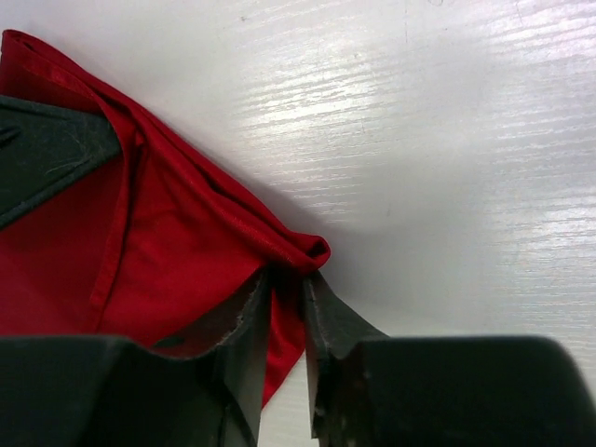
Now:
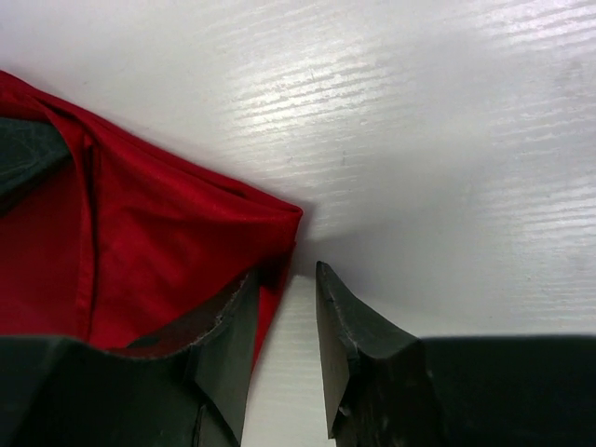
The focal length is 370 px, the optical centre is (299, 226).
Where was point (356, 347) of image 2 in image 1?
on the gripper
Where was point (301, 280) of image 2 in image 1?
hidden
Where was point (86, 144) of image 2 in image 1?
moved
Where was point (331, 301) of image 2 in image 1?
on the gripper
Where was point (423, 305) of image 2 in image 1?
hidden
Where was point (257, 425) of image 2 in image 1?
out of view
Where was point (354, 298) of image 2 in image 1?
on the gripper
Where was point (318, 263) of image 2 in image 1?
moved
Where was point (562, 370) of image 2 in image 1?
on the gripper
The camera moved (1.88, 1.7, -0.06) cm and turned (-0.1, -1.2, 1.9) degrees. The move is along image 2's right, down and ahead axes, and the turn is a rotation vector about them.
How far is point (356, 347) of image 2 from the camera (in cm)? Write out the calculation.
In image 1: it moves with the camera, so can't triangulate
Depth by eye: about 6.8 cm
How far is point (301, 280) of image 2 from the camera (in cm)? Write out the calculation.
In image 1: hidden, so can't triangulate
Depth by eye: about 15.5 cm
